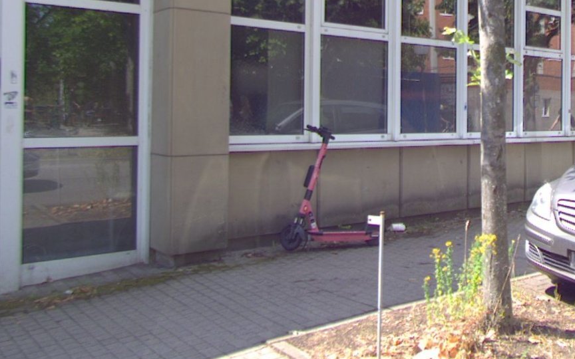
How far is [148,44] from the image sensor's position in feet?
20.4

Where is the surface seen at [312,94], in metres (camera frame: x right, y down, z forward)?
(0.28, -0.89, 7.15)

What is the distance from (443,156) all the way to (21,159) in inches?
183

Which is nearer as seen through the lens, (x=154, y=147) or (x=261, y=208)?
(x=154, y=147)

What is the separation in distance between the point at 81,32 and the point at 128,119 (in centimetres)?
85

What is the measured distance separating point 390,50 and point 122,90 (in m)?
3.17

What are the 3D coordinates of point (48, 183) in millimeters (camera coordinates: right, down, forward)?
(-2060, 15, 6274)

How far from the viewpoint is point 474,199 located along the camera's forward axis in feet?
27.6

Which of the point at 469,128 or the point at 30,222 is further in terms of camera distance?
the point at 469,128

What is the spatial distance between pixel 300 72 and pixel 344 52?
625 mm

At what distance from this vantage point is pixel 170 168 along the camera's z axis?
594 centimetres

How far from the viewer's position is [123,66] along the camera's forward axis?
20.1 ft

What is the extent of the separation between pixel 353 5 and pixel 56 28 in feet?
78.7

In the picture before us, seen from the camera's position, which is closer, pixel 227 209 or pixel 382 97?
pixel 227 209

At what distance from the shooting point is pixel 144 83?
6.24 meters

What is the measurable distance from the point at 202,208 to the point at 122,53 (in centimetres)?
151

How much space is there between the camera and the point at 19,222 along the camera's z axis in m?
5.85

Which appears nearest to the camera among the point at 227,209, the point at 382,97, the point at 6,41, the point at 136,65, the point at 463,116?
the point at 6,41

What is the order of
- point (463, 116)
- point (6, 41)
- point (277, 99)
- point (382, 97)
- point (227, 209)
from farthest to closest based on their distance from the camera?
point (463, 116) > point (382, 97) > point (277, 99) > point (227, 209) > point (6, 41)

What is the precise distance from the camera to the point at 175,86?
5.87m

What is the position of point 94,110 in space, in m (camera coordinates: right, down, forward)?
(-1.65, -0.60, 6.08)

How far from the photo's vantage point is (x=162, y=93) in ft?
19.8

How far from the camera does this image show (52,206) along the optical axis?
611 cm
